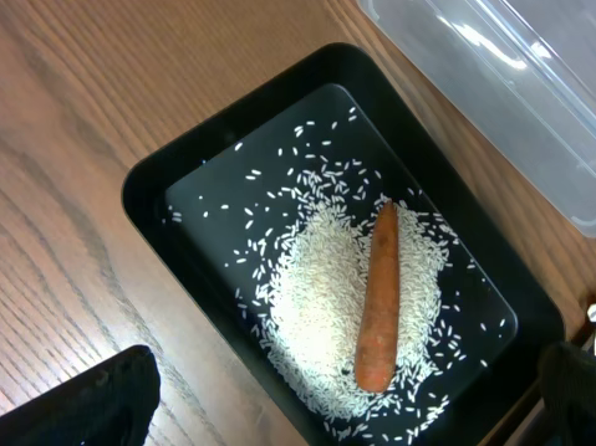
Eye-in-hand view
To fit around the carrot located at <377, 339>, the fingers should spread 2 cm.
